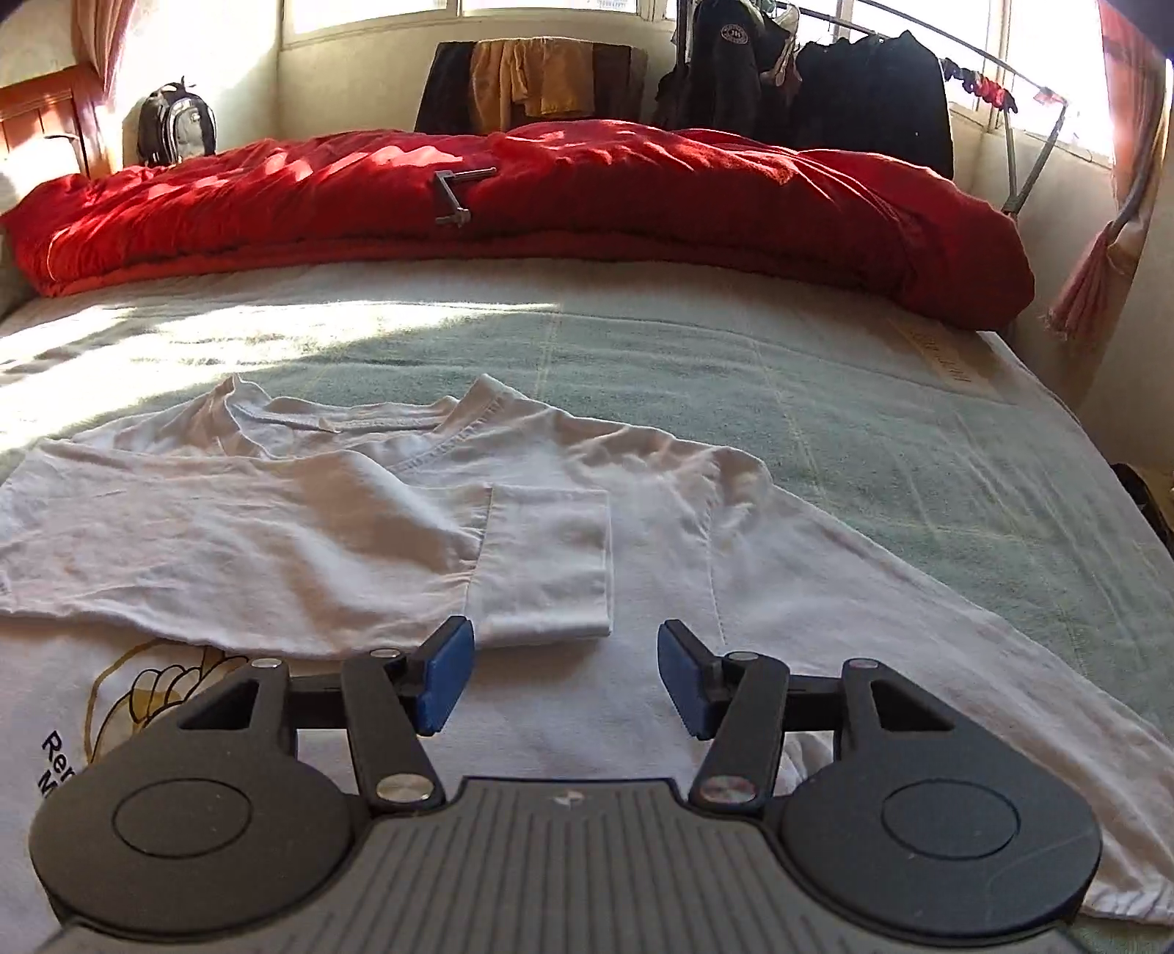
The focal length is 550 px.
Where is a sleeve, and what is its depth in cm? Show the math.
Position in the image: (547, 558)
Edges: (476, 566), (612, 568)
Span in pixels = sqrt((612 - 476)^2 + (568 - 566)^2) = 136 px
True span: about 5.3 cm
Depth = focal length * true span / span in pixels = 550 * 5.3 / 136 = 21.4 cm
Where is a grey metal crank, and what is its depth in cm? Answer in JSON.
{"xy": [445, 183], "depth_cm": 56.3}
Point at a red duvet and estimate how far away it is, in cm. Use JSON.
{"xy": [514, 206], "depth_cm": 53.9}
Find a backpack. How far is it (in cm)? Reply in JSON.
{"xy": [177, 125], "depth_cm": 103.2}
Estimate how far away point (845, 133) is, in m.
1.168
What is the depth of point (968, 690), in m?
0.175
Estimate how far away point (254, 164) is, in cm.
71.2
